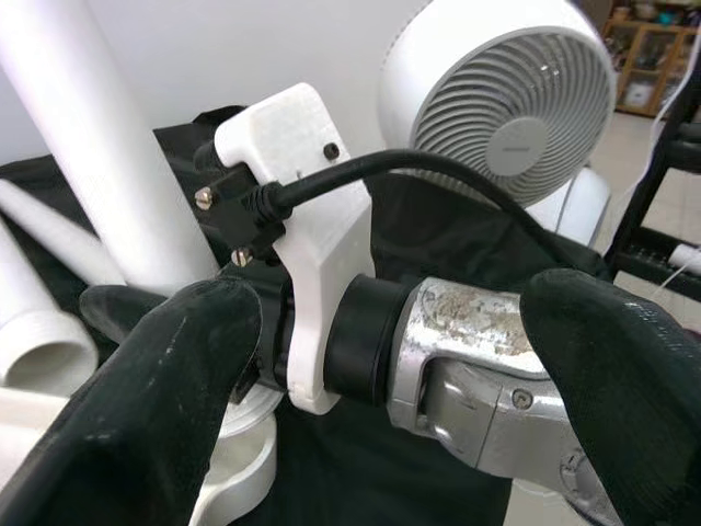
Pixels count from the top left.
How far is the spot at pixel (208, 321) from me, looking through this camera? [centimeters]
7.6 cm
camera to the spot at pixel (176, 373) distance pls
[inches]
2.5 in
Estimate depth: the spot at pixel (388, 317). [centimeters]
16.0 cm
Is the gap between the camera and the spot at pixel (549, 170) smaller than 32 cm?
no
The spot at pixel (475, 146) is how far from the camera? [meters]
0.444 m
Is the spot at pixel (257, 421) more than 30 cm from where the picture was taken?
no
